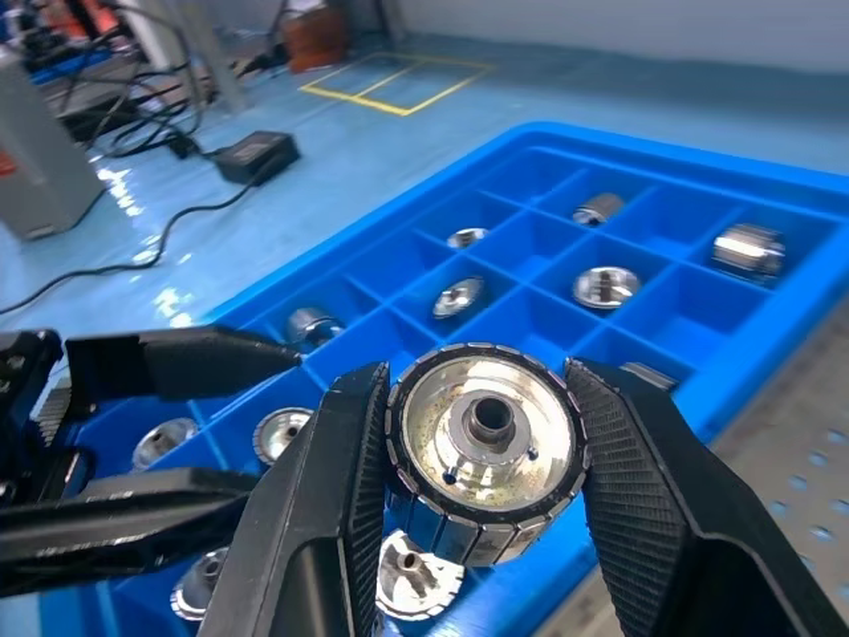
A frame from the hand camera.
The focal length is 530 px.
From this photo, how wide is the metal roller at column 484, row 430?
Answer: 34 millimetres
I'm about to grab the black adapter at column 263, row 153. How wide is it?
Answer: 88 millimetres
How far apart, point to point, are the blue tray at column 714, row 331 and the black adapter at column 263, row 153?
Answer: 468 millimetres
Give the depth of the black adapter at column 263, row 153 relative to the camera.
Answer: 555 millimetres
